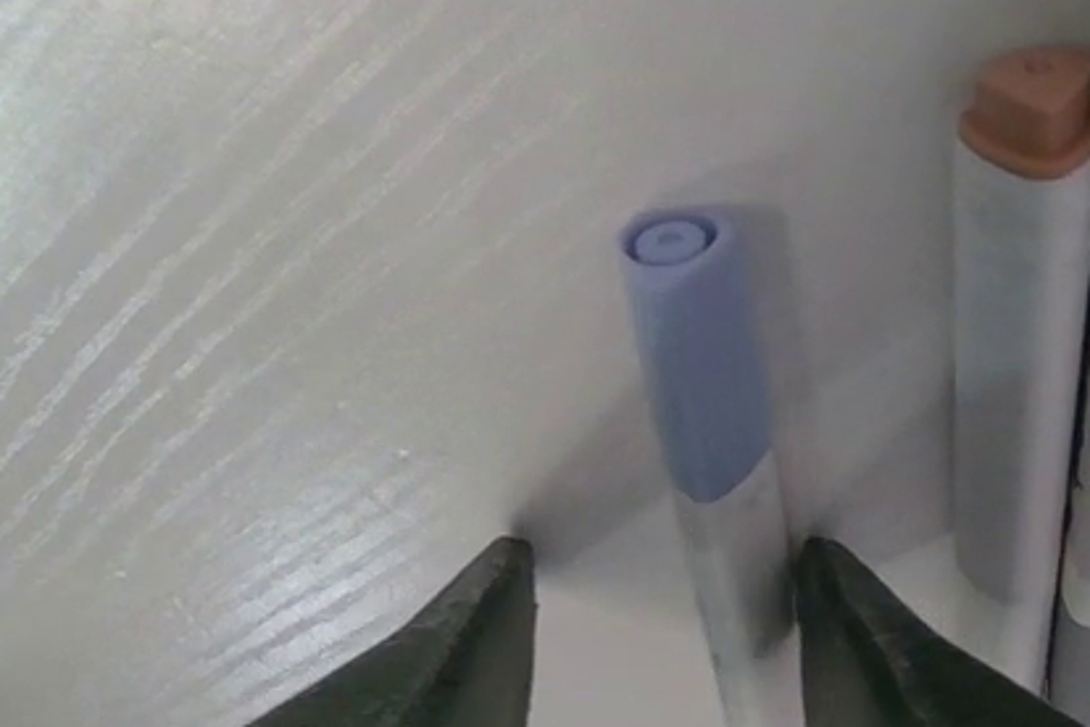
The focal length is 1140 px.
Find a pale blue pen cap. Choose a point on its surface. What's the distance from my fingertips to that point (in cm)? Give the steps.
Where the fingertips would meet: at (665, 556), depth: about 14.9 cm
Pale blue pen cap: at (688, 283), depth: about 11.2 cm
Forward = object depth - fingertip depth = 11.2 - 14.9 = -3.7 cm
Right of the fingertips: about 0.3 cm
Down from the fingertips: about -3.1 cm
Distance = sqrt(forward^2 + right^2 + down^2) = sqrt((-3.7)^2 + 0.3^2 + (-3.1)^2) = 4.8 cm
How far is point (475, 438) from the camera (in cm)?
13.6
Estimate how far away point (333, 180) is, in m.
0.11
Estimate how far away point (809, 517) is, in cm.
14.4
